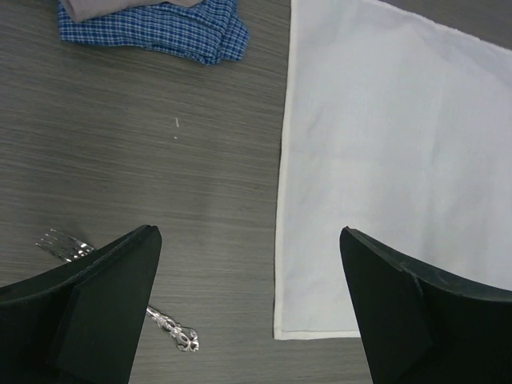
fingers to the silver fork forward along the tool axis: 83 millimetres.
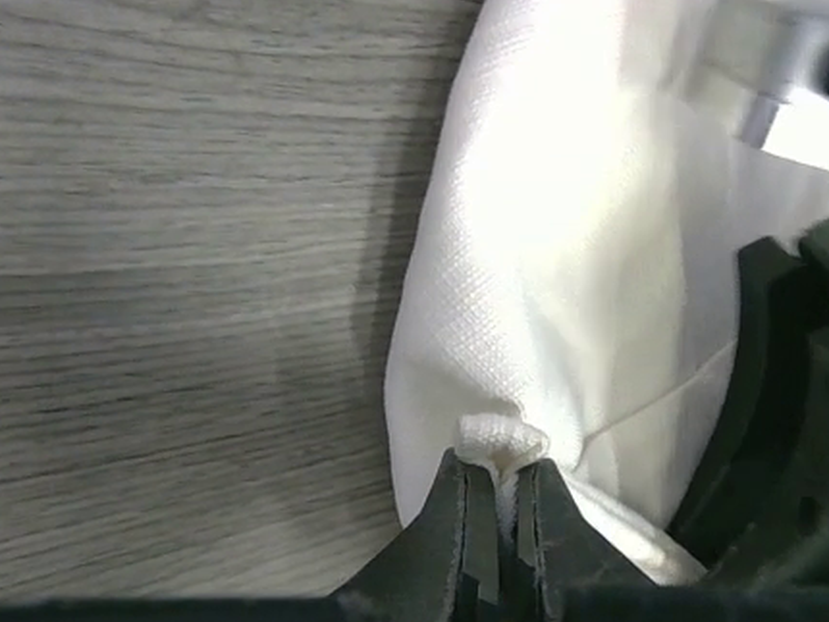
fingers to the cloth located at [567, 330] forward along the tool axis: 42 millimetres.
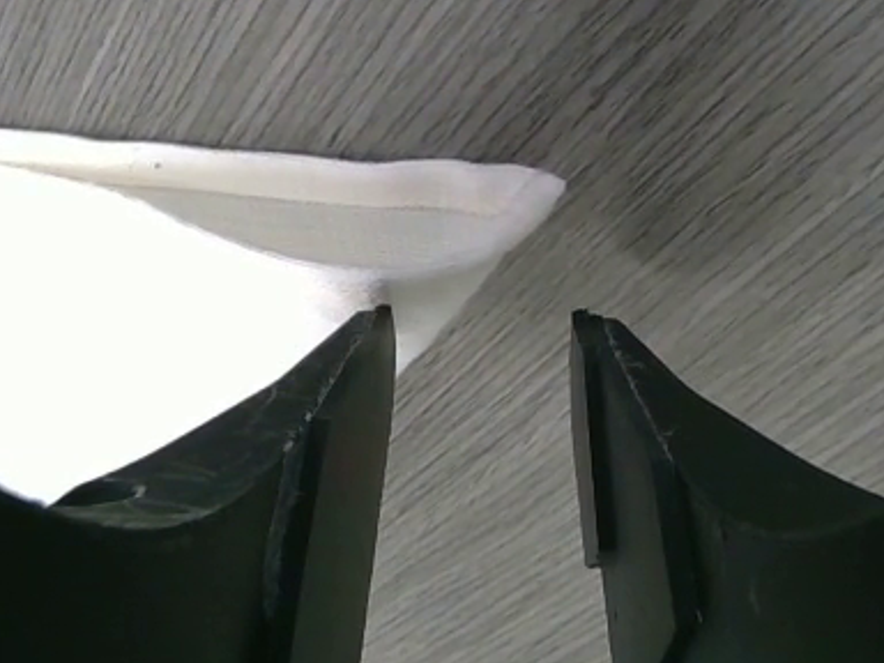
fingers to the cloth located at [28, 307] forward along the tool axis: 47 millimetres.
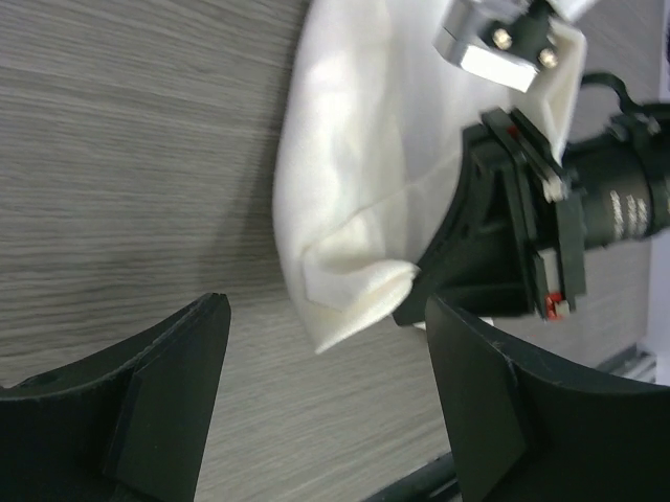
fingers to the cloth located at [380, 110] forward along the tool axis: 142 millimetres.
